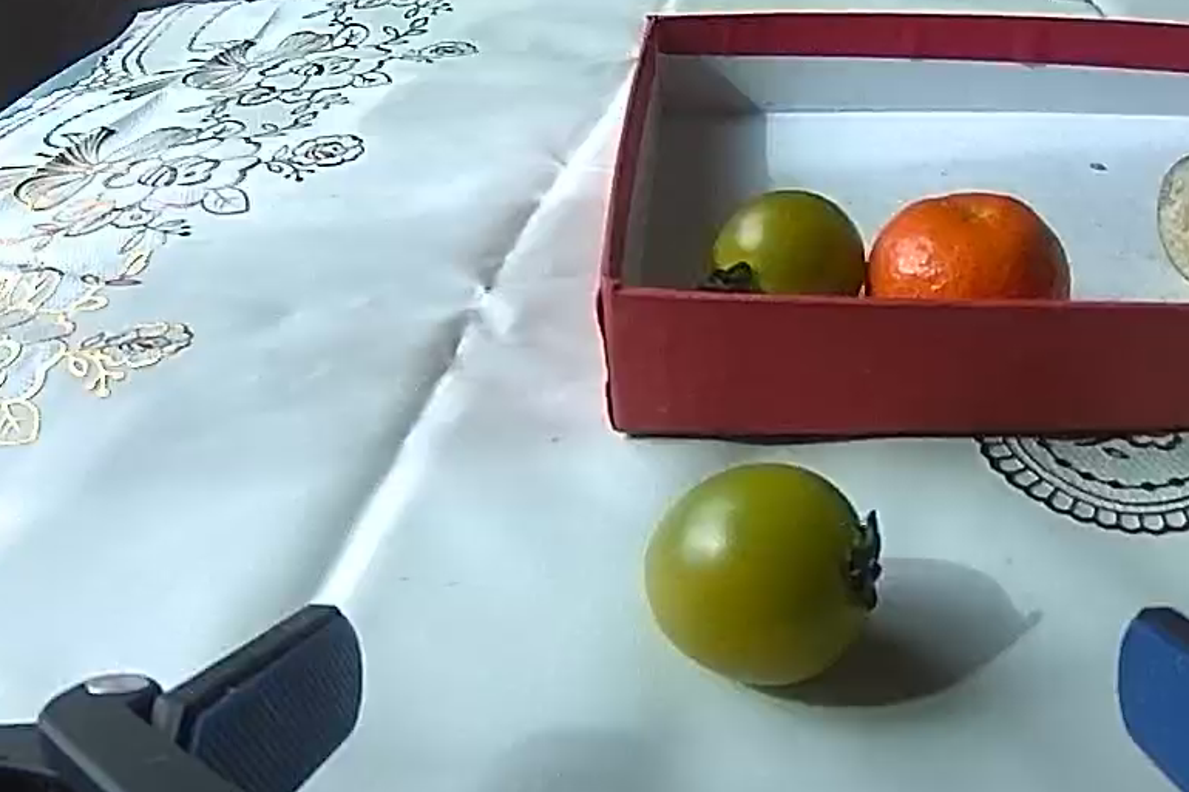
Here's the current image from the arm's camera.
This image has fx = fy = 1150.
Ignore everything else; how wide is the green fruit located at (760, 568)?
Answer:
3.4cm.
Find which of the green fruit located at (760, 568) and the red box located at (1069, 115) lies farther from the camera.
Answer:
The red box.
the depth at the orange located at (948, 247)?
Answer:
23.2cm.
